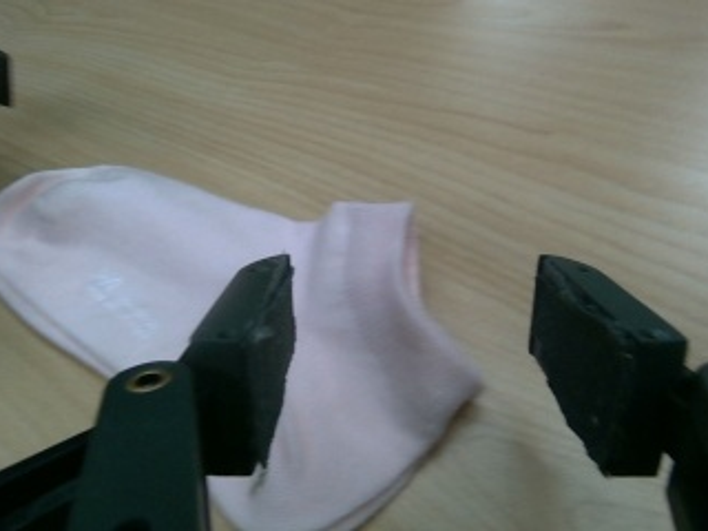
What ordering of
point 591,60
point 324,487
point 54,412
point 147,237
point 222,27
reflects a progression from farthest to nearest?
1. point 222,27
2. point 591,60
3. point 147,237
4. point 54,412
5. point 324,487

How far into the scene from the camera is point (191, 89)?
26.0 centimetres

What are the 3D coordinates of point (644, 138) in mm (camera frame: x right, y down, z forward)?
(112, -49, 179)

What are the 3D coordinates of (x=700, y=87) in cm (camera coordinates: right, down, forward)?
(14.4, -7.4, 19.2)

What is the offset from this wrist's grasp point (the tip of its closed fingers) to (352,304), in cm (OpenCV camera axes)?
(-1.4, 0.4, 1.4)

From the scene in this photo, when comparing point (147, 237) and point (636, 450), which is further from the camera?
point (147, 237)

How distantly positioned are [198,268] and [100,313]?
0.036 meters

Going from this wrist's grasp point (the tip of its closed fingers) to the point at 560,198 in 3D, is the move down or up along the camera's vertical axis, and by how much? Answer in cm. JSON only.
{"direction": "up", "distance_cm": 3.0}

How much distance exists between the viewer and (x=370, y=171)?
19.4 cm

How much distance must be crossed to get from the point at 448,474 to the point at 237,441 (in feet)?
0.222

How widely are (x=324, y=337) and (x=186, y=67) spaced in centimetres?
21.7

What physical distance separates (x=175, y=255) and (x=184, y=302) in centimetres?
1.8

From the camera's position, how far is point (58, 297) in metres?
0.173

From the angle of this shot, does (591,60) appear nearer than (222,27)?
Yes

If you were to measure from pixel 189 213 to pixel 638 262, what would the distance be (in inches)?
6.05

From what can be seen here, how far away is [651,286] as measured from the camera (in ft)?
0.460

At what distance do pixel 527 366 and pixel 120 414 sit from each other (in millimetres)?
105

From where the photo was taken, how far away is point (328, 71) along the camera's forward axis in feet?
0.812

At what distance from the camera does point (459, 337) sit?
0.141m

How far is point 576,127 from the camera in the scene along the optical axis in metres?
0.190

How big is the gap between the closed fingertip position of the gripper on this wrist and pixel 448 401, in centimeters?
2.7

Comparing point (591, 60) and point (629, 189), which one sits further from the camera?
point (591, 60)

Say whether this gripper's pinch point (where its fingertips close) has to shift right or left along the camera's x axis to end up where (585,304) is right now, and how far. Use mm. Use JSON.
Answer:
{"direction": "right", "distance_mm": 20}

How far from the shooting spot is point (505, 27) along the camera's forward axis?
24.7 cm

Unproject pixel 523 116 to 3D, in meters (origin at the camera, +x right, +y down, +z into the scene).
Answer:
(0.072, -0.063, 0.199)

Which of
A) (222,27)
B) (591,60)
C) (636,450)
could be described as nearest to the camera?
(636,450)

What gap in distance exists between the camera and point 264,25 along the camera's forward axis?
0.294 m
